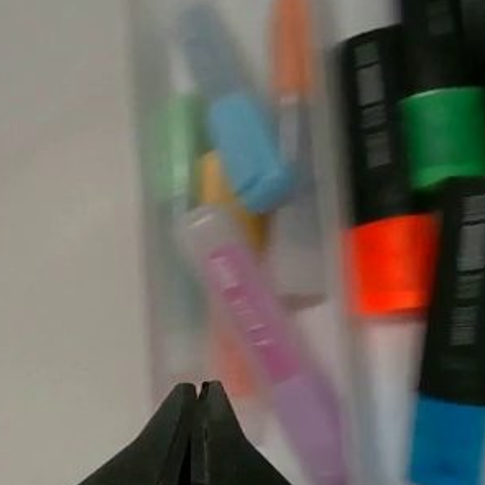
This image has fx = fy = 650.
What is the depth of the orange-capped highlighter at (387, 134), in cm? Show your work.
Actual size ≈ 10.4 cm
Edges: (383, 28), (394, 313)
Apparent size = sqrt((394 - 383)^2 + (313 - 28)^2) = 285 px
Distance from the camera = focal length * actual size / apparent size = 650 * 10.4 / 285 = 23.7 cm
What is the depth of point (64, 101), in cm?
33.7
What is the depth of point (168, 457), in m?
0.096
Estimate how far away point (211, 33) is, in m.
0.267
